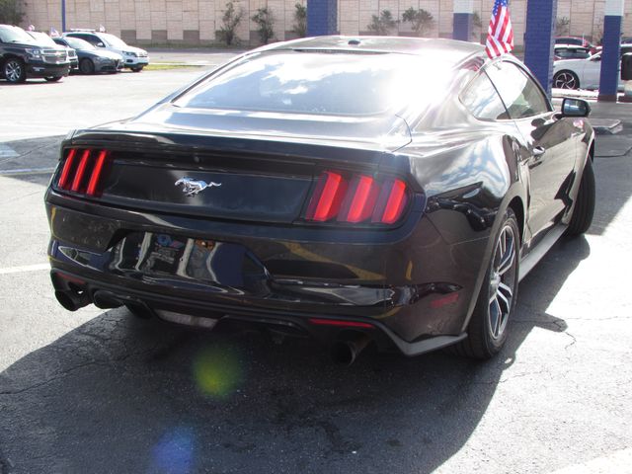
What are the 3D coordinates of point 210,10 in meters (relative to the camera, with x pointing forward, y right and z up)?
(64.19, -8.26, 17.79)

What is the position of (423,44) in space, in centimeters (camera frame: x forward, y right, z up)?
(471, 62, 111)

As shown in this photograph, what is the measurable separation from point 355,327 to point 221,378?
88 centimetres

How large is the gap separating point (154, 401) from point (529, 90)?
3190 mm

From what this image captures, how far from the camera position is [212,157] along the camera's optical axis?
3342 mm

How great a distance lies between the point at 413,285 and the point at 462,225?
0.40 m

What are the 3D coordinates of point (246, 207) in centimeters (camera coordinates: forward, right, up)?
(329, -28, 12)

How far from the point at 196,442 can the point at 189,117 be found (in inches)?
61.0

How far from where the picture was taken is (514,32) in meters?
60.0

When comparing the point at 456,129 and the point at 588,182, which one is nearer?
the point at 456,129

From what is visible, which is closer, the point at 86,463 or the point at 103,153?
the point at 86,463

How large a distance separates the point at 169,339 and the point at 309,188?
1.48m

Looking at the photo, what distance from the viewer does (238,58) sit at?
15.8 ft

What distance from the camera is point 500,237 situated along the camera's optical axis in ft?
12.7

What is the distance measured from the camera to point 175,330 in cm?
441

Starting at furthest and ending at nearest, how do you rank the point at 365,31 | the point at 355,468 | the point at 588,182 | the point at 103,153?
the point at 365,31
the point at 588,182
the point at 103,153
the point at 355,468

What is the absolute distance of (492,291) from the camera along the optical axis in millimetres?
3951

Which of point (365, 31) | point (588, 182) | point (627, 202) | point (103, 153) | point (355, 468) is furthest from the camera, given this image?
point (365, 31)

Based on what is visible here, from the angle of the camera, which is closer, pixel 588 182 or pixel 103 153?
pixel 103 153

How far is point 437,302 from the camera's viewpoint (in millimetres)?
3408

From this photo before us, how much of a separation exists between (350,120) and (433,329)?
1.01m

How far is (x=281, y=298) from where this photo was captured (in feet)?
10.6

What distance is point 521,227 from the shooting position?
4.34 m
